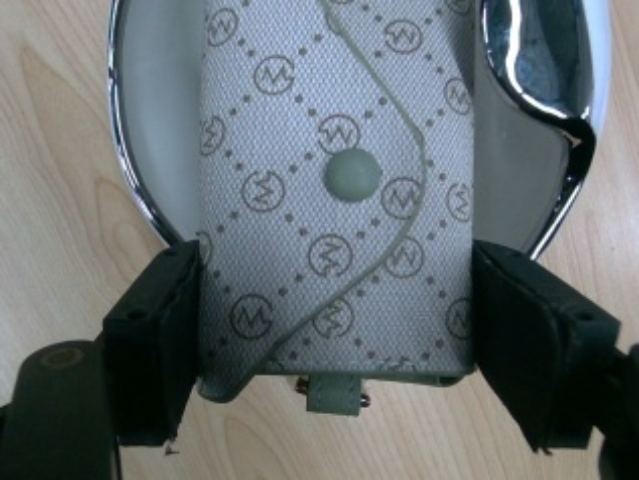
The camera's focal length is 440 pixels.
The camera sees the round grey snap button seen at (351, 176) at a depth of 7.7 cm.
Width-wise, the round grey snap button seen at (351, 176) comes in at 1.0 cm.
